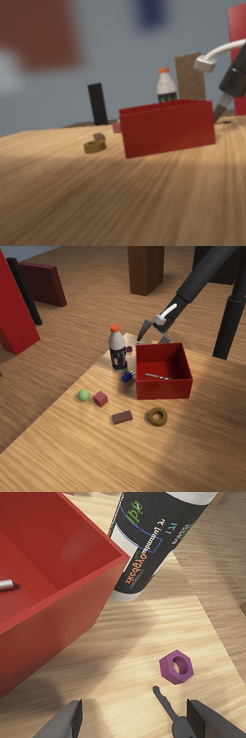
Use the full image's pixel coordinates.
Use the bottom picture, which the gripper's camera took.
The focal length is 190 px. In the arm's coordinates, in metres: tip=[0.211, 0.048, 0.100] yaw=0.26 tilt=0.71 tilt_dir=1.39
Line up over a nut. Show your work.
Nut: at (181, 664)
Where the gripper would land if it went straight down: (121, 711)
Error right in the picture ~ 0.060 m
Error up in the picture ~ 0.040 m
Picture right, in the arm's axes = (cos(yaw), sin(yaw)) = (cos(0.26), sin(0.26)) = (0.966, 0.257)
Picture up, in the arm's axes = (-sin(yaw), cos(yaw)) = (-0.257, 0.966)
Move = error right * picture right + error up * picture up = 0.060 * (0.966, 0.257) + 0.040 * (-0.257, 0.966) = (0.048, 0.054) m
Target = tip + move = (0.211, 0.048) + (0.048, 0.054) = (0.259, 0.102) m
Length of the move = sqrt(0.048**2 + 0.054**2) = 0.072 m
Lined up already (within 0.02 m)? 0.072 >= 0.02, so no
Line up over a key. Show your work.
Key: at (178, 722)
Where the gripper would land if it went straight down: (121, 711)
Error right in the picture ~ 0.049 m
Error up in the picture ~ -0.007 m
Picture right, in the arm's axes = (cos(yaw), sin(yaw)) = (cos(0.26), sin(0.26)) = (0.966, 0.257)
Picture up, in the arm's axes = (-sin(yaw), cos(yaw)) = (-0.257, 0.966)
Move = error right * picture right + error up * picture up = 0.049 * (0.966, 0.257) + (-0.007) * (-0.257, 0.966) = (0.049, 0.006) m
Target = tip + move = (0.211, 0.048) + (0.049, 0.006) = (0.260, 0.054) m
Length of the move = sqrt(0.049**2 + 0.006**2) = 0.049 m
Lined up already (within 0.02 m)? 0.049 >= 0.02, so no
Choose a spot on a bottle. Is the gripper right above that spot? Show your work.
Bottle: at (151, 533)
Where the gripper would land if it went straight down: (121, 711)
Error right in the picture ~ -0.007 m, ignoring height (the point only appears right of the landing spot because of the viewpoint)
Error up in the picture ~ 0.104 m
Picture right, in the arm's axes = (cos(yaw), sin(yaw)) = (cos(0.26), sin(0.26)) = (0.966, 0.257)
Picture up, in the arm's axes = (-sin(yaw), cos(yaw)) = (-0.257, 0.966)
Move = error right * picture right + error up * picture up = -0.007 * (0.966, 0.257) + 0.104 * (-0.257, 0.966) = (-0.033, 0.099) m
Target = tip + move = (0.211, 0.048) + (-0.033, 0.099) = (0.178, 0.147) m
Length of the move = sqrt((-0.033)**2 + 0.099**2) = 0.104 m
Lined up (within 0.02 m)? 0.104 >= 0.02, so no
